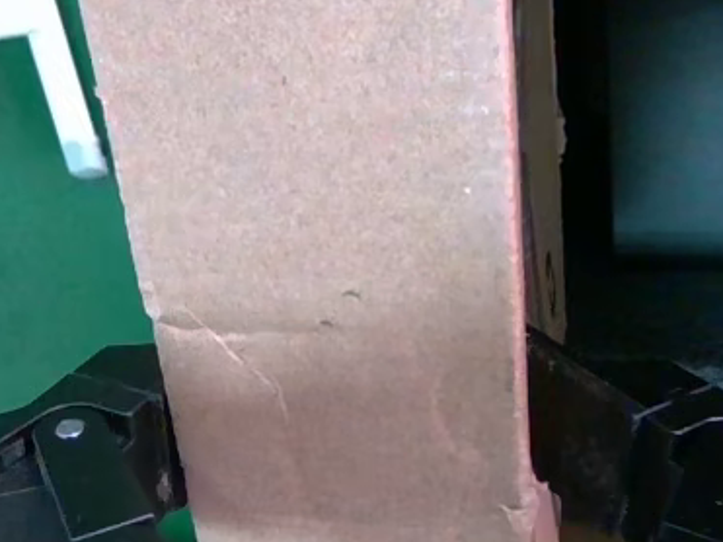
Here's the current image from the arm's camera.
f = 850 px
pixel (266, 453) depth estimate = 13 cm
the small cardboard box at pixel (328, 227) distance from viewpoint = 12 cm
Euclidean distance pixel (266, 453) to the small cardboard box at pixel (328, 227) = 4 cm
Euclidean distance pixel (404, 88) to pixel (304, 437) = 6 cm
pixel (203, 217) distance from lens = 12 cm
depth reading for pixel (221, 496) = 14 cm
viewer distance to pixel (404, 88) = 11 cm
